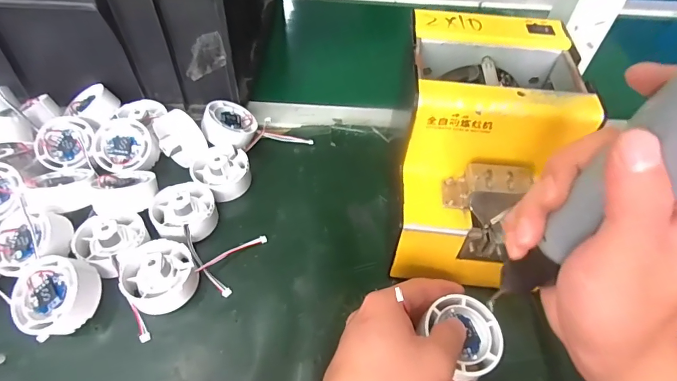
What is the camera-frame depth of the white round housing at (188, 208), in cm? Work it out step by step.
Edges: (148, 212), (218, 212)
Actual size parallel to the image plane ≈ 6.2 cm
Apparent size = 218 - 148 = 70 px
Focal length ≈ 410 px
Distance = focal length × actual size / apparent size = 410 × 6.2 / 70 = 36.3 cm
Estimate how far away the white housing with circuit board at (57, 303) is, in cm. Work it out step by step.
Edges: (18, 329), (89, 264)
Actual size parallel to the image plane ≈ 7.1 cm
Apparent size = √((89 - 18)² + (329 - 264)²) = 96 px
Distance = focal length × actual size / apparent size = 410 × 7.1 / 96 = 30.3 cm
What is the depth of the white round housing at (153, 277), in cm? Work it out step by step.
Edges: (118, 277), (199, 277)
Actual size parallel to the image plane ≈ 6.4 cm
Apparent size = 199 - 118 = 81 px
Distance = focal length × actual size / apparent size = 410 × 6.4 / 81 = 32.4 cm
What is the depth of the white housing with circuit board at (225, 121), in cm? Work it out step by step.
Edges: (200, 124), (258, 124)
Actual size parallel to the image plane ≈ 6.2 cm
Apparent size = 258 - 200 = 58 px
Distance = focal length × actual size / apparent size = 410 × 6.2 / 58 = 43.8 cm
